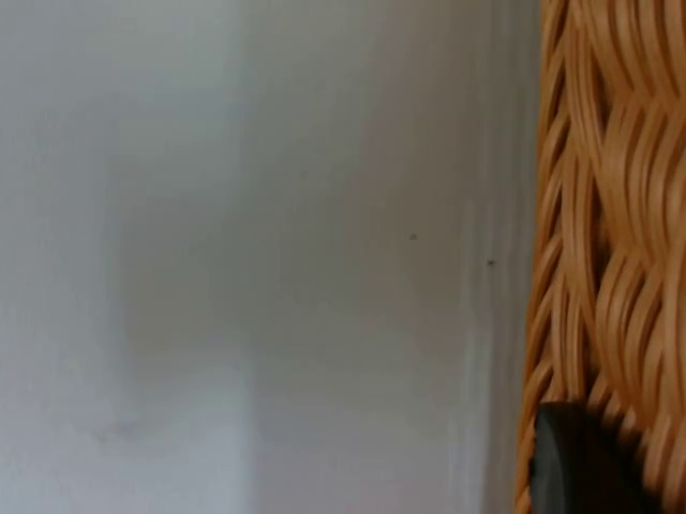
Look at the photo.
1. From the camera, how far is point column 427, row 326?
roughly 14.4 centimeters
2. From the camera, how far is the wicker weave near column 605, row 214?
roughly 10.2 centimeters
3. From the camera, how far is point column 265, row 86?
roughly 12.1 centimeters
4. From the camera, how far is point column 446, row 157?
roughly 13.7 centimeters
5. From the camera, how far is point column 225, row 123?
roughly 12.0 centimeters
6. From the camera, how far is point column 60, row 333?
roughly 11.5 centimeters
